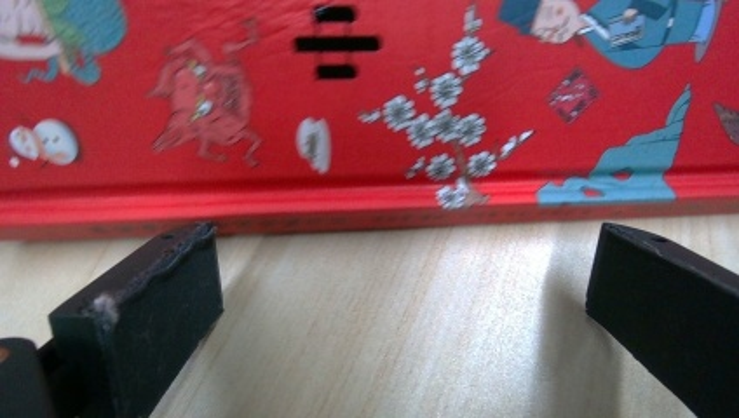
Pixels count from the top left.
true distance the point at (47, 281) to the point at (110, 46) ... 63 mm
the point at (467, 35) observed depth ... 78 mm
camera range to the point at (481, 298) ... 96 mm
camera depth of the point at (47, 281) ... 96 mm
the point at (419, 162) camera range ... 90 mm
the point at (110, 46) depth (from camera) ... 77 mm
